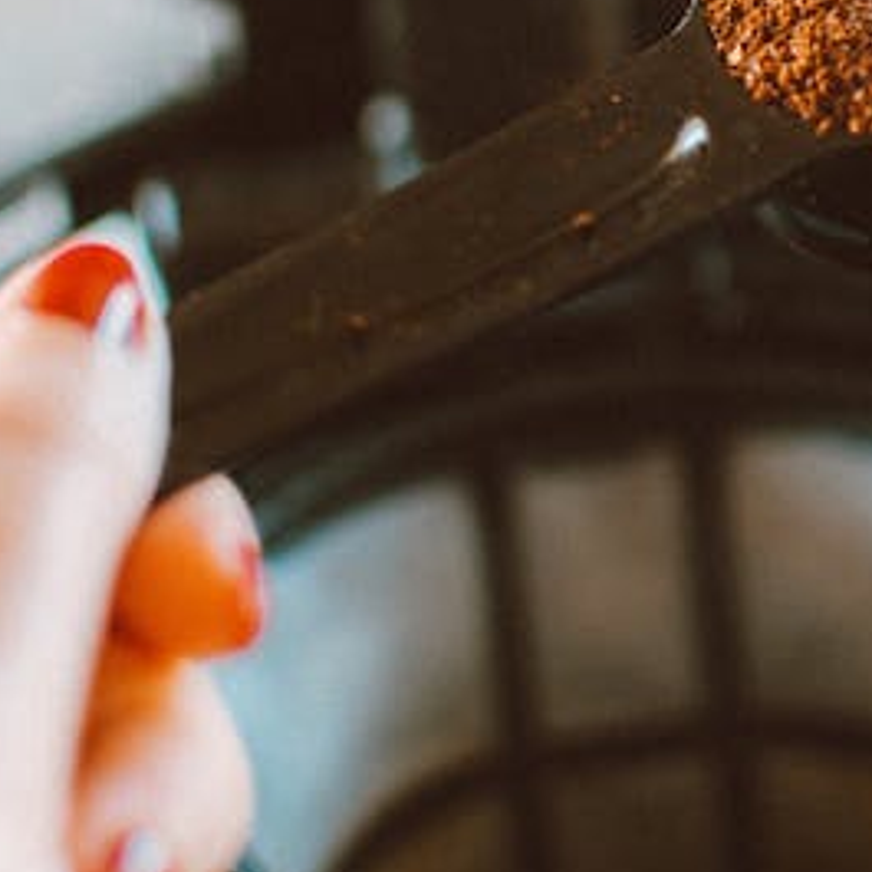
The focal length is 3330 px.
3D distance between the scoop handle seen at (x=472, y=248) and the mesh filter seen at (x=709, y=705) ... 12 cm.
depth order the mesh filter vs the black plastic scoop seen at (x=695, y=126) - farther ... The mesh filter.
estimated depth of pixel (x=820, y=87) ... 29 cm.
